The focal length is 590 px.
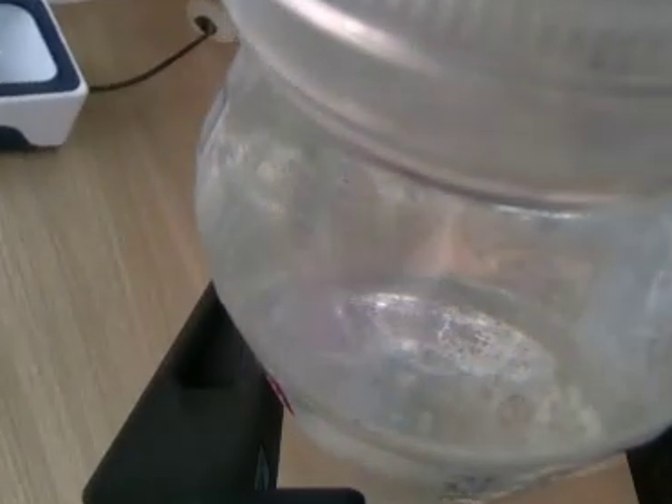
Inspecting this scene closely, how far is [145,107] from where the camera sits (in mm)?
534

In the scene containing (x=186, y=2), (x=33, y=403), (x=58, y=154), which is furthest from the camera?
(x=186, y=2)

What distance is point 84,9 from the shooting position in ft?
1.76

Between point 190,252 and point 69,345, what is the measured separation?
0.401ft

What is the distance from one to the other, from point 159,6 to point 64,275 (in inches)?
12.99

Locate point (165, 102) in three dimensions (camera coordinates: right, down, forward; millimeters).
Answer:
(-155, -138, 553)

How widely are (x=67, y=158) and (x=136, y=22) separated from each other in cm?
19.0

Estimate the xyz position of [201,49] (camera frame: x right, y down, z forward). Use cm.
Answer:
(-13.9, -21.2, 62.4)

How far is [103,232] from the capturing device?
450 millimetres

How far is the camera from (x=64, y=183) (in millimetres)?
447

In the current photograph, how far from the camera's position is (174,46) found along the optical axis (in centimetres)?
59.8

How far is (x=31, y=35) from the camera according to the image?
40.9cm

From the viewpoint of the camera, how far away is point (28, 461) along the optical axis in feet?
1.16

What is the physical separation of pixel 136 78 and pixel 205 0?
180 millimetres

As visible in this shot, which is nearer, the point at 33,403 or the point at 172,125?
the point at 33,403

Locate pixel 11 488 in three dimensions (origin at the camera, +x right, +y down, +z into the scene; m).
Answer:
(-0.178, 0.130, 0.343)

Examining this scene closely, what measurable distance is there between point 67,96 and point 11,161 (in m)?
0.07

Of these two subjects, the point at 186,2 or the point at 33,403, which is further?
the point at 186,2

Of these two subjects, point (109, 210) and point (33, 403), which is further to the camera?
point (109, 210)

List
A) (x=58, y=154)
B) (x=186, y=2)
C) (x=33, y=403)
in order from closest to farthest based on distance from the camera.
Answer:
(x=33, y=403)
(x=58, y=154)
(x=186, y=2)

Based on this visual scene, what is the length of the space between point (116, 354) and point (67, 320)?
0.127ft

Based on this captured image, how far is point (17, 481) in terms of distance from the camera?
0.35m

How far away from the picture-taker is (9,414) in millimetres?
358
